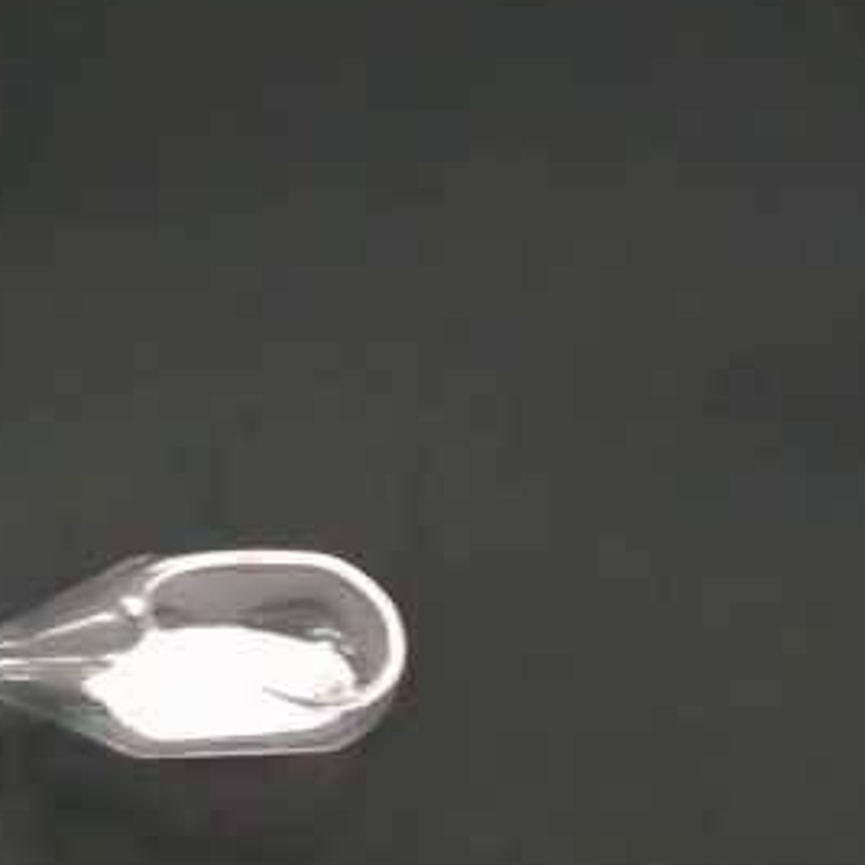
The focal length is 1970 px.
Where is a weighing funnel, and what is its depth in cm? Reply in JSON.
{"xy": [199, 662], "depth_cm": 35.3}
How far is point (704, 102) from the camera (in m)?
0.449
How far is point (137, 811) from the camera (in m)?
0.346
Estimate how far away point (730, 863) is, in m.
0.335
